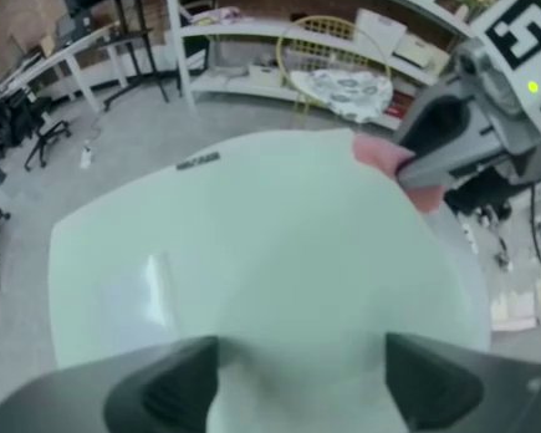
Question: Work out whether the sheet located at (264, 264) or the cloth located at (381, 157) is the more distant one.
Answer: The cloth is more distant.

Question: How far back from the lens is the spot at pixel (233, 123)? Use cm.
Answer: The camera is 133.6 cm from the spot at pixel (233, 123).

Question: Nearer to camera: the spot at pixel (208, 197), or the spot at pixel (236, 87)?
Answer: Closer: the spot at pixel (208, 197)

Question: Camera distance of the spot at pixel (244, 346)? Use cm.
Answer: Roughly 8.3 cm from the viewpoint.

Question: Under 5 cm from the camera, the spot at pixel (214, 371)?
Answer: no

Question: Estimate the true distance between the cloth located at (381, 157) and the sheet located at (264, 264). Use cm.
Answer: Straight line: 13.6 cm.

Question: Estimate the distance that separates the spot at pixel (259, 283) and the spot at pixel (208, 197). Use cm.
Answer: Around 6.3 cm, point to point.

